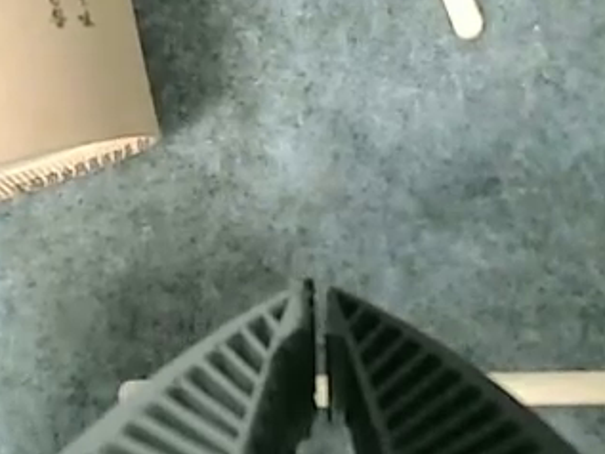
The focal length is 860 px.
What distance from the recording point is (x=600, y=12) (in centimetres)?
14.2

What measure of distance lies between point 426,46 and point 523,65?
1.7 cm

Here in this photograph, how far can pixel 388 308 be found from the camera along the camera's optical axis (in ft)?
0.49

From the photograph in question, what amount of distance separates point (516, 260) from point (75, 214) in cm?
8.1

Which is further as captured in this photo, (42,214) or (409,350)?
(42,214)

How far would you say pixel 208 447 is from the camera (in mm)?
97

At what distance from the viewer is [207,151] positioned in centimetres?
15.9

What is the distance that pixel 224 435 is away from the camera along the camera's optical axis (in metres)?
0.10

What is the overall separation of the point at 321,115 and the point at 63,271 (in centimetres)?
5.6

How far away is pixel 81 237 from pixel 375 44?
0.212 feet

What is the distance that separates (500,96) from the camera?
14.6 centimetres

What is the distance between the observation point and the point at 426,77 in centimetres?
14.9

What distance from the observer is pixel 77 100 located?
125mm

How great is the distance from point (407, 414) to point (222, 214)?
0.07 meters

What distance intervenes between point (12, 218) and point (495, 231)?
8.9cm

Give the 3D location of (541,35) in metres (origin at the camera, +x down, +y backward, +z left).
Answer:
(-0.033, -0.145, -0.041)

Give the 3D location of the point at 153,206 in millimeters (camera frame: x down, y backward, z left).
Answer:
(-4, -161, 27)

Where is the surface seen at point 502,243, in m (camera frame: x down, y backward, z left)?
(0.003, -0.146, -0.034)

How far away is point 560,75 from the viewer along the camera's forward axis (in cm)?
14.4

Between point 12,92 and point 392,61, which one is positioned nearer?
point 12,92
